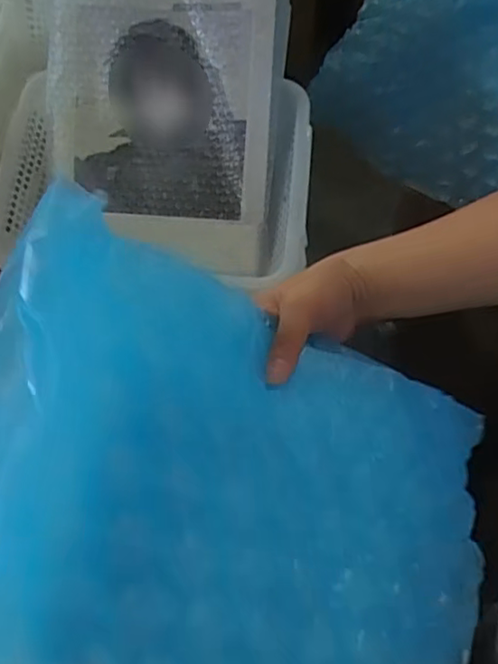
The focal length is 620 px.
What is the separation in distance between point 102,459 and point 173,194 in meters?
0.47

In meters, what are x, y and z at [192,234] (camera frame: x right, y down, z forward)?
(-0.065, -0.114, 0.713)

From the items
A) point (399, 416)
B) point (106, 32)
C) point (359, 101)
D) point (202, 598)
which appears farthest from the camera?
point (359, 101)

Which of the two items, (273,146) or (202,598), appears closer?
(202,598)

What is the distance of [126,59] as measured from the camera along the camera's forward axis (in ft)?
2.21

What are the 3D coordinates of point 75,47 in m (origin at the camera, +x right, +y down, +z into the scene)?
(-0.198, -0.325, 0.676)

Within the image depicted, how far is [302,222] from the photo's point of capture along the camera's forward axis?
0.67 metres

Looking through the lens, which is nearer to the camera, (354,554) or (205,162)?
(354,554)

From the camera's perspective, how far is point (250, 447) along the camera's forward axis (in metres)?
0.34

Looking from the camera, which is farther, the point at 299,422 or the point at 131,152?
the point at 131,152

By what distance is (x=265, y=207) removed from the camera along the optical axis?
707 millimetres

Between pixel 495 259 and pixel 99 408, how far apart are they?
0.29 meters

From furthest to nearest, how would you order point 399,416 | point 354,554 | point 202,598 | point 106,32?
point 106,32 > point 399,416 > point 354,554 > point 202,598

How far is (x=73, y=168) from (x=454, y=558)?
0.57 m

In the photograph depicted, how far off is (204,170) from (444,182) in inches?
13.64

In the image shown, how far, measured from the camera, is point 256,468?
345 mm

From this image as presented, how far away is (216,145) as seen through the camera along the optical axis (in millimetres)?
698

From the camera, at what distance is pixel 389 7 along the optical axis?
0.82 meters

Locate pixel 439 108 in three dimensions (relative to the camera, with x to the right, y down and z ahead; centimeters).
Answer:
(25.6, -30.0, 82.7)

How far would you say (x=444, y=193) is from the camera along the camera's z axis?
0.85 m

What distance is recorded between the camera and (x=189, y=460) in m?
0.32

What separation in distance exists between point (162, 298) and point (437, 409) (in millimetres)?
221

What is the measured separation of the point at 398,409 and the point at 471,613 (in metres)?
0.13
